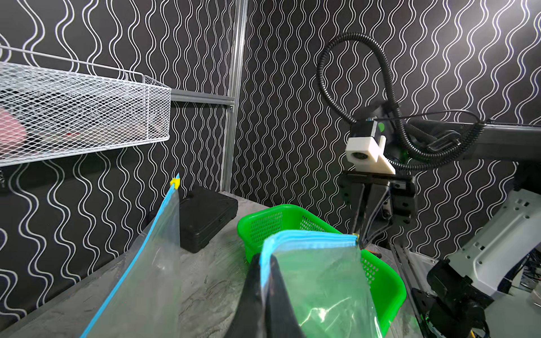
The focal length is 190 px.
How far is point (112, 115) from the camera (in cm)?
30.7
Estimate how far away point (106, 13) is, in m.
0.373
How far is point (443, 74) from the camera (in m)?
0.569
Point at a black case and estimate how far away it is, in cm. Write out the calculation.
Pixel: (207, 209)
Edge pixels: (184, 198), (217, 232)
Span in the image = √((217 - 184)² + (232 - 198)²) = 47 px
Actual span ≈ 16.4 cm
Depth = focal length × actual span / span in the image = 190 × 16.4 / 47 = 66.3 cm
